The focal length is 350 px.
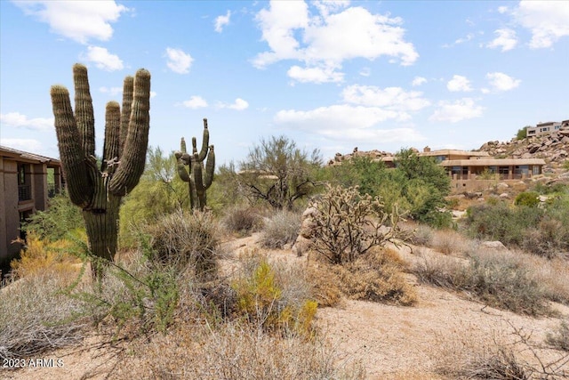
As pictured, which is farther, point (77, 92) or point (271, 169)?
point (271, 169)

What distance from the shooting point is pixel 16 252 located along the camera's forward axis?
16.1m

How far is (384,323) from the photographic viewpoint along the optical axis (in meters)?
5.77

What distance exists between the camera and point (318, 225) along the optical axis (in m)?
8.90

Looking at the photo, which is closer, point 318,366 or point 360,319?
point 318,366

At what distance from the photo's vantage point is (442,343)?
15.9 ft

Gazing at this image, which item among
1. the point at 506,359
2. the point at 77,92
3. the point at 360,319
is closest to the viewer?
the point at 506,359

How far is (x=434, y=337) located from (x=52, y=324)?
5.28 m

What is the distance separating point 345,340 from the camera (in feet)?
16.1

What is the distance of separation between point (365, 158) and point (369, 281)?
1846cm

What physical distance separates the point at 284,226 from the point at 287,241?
23.6 inches

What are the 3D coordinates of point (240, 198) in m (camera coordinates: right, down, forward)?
(-2.45, 0.50, 19.61)

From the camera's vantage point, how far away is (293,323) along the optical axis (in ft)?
16.1

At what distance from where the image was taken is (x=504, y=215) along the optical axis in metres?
14.9

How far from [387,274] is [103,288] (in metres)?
5.38

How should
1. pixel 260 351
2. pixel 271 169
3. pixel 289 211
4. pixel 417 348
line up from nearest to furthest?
pixel 260 351, pixel 417 348, pixel 289 211, pixel 271 169

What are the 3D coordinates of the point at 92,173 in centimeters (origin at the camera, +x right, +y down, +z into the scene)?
(-390, -32, 714)

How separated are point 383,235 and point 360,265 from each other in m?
1.02

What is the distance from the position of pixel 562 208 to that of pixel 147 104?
694 inches

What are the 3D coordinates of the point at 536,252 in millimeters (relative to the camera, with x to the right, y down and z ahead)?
(9109, 2249, 12727)

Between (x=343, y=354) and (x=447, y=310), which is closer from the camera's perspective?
(x=343, y=354)

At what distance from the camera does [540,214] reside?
46.5 ft

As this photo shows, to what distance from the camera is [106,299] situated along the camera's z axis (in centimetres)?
500
